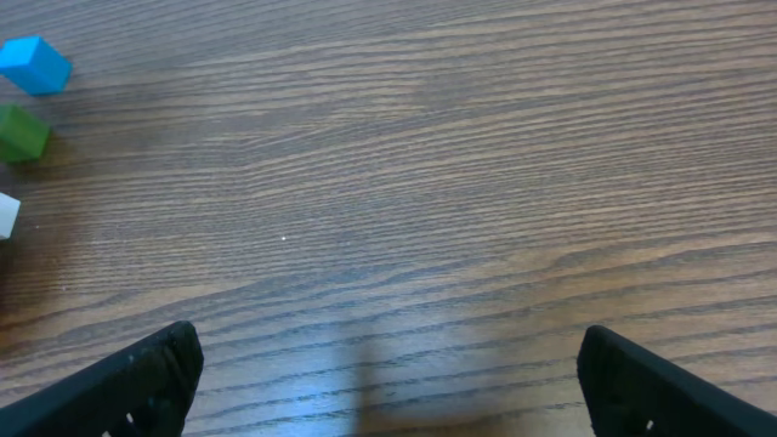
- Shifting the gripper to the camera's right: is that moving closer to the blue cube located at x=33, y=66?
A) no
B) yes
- A)
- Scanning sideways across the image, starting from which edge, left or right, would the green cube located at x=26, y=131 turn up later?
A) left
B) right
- B)
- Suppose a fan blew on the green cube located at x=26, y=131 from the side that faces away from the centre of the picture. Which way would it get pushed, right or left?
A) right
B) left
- A)
